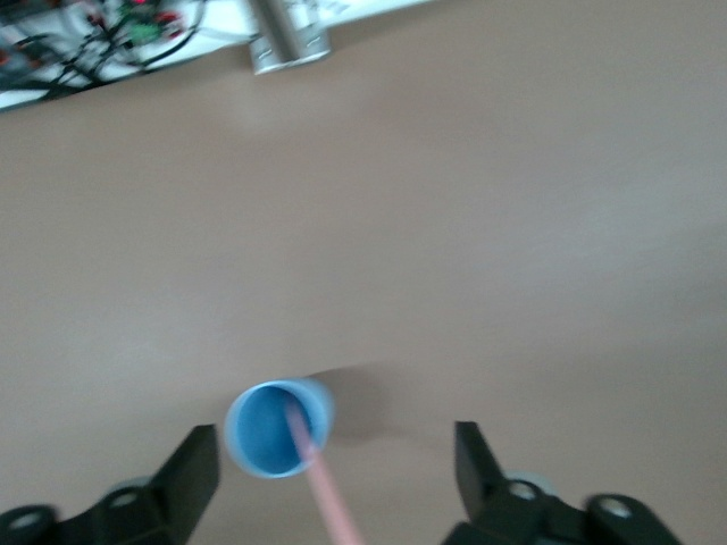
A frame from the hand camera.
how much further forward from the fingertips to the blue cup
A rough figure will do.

~21 centimetres

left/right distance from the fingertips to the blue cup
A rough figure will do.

left: 8 centimetres

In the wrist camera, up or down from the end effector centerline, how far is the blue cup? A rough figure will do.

down: 11 centimetres

